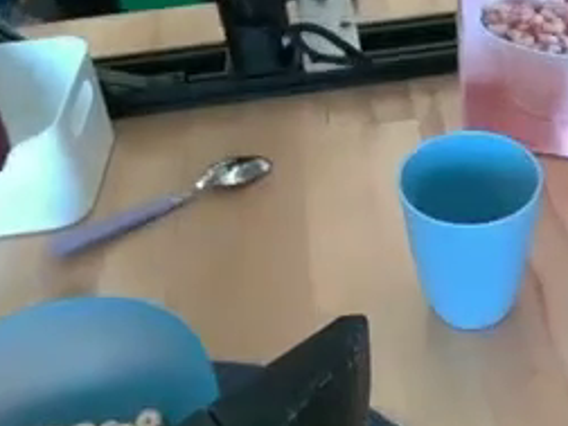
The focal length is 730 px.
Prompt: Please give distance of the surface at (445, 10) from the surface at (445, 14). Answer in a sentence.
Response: That's roughly 2.0 cm.

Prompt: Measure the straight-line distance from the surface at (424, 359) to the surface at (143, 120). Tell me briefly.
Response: Approximately 35.5 cm.

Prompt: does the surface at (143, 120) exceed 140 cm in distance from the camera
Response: No.

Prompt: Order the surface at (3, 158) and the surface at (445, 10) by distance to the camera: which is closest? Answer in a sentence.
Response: It looks like the surface at (3, 158) is nearer.

